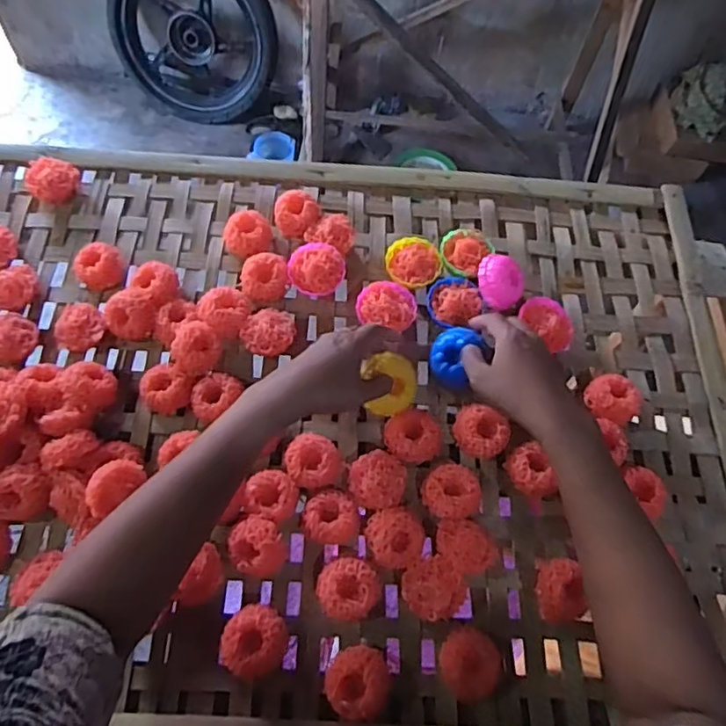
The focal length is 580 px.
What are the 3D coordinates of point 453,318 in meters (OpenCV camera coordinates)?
(0.095, -0.046, 0.610)

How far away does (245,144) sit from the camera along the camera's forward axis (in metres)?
2.117

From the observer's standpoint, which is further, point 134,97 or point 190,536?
point 134,97

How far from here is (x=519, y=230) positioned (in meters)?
0.699

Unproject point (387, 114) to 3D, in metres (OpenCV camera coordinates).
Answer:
(0.090, -0.925, 2.175)

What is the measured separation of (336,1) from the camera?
178.5 cm

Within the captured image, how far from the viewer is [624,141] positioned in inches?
85.12

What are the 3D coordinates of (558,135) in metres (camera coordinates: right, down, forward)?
(0.649, -0.754, 1.938)

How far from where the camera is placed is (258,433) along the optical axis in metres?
0.452

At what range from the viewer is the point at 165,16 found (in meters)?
1.952

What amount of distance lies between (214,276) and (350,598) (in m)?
0.367

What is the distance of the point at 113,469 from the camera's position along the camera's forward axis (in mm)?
508

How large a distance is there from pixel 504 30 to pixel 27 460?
6.783ft

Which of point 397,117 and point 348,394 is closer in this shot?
point 348,394

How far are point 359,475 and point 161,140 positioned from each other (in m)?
1.872

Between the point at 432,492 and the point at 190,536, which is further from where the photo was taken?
the point at 432,492

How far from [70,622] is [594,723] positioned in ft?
1.377

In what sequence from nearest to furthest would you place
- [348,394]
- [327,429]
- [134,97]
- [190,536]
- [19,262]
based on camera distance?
[190,536], [348,394], [327,429], [19,262], [134,97]

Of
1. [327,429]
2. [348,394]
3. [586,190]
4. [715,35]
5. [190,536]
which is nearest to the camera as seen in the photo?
[190,536]

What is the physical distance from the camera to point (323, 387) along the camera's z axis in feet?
1.570

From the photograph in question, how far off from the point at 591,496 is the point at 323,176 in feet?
1.566

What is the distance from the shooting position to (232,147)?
6.984 ft
